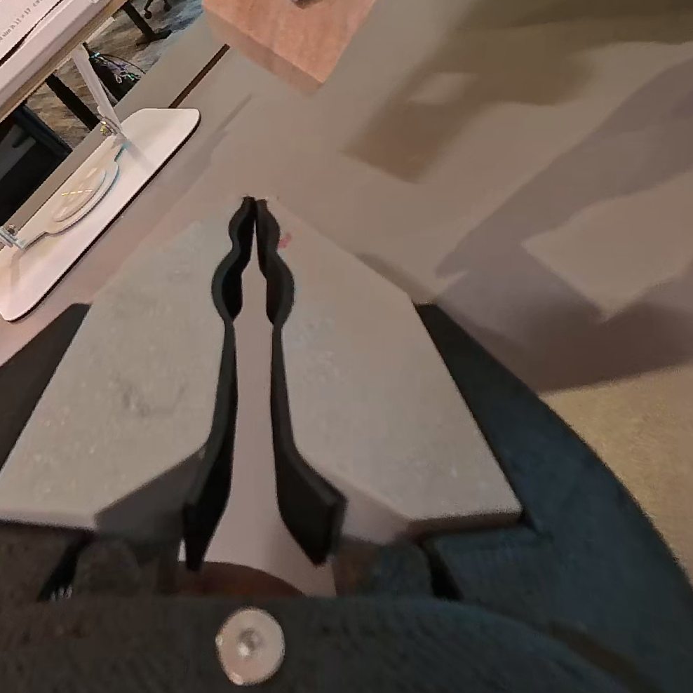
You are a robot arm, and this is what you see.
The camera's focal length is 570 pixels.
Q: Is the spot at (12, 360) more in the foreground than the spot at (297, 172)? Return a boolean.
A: True
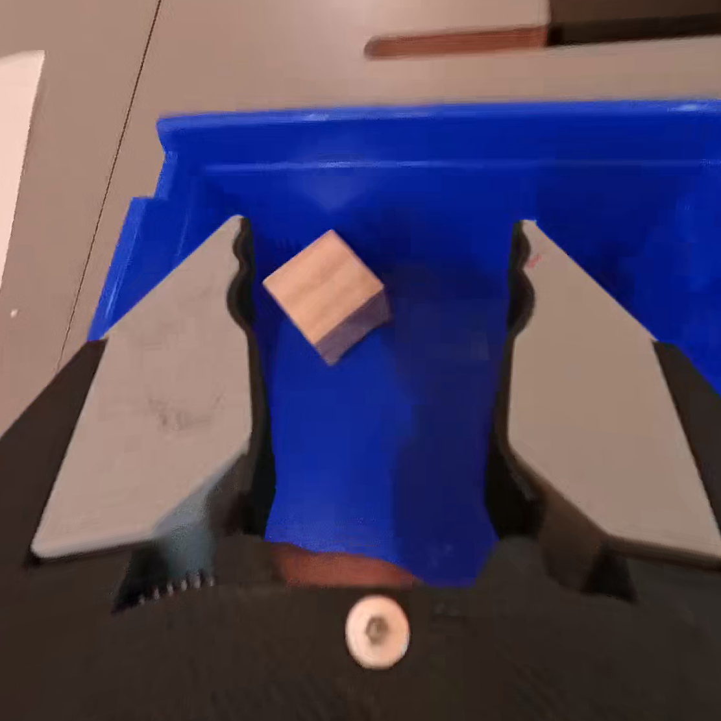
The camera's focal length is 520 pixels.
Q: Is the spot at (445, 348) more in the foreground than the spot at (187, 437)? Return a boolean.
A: False
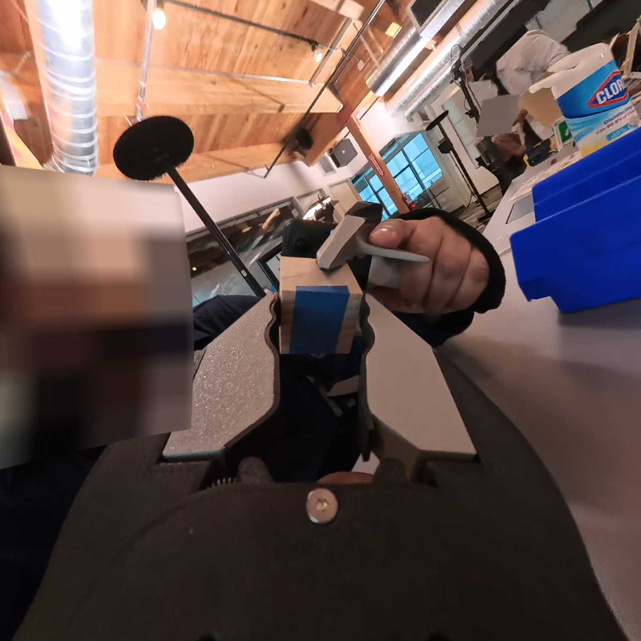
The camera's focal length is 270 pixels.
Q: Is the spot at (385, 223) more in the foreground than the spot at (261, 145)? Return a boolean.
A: True
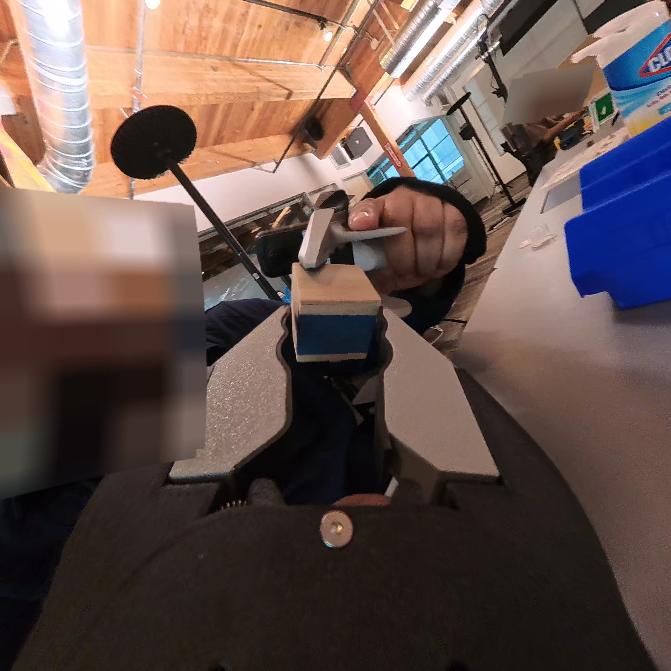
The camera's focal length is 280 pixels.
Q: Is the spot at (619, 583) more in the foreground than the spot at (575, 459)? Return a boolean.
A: True
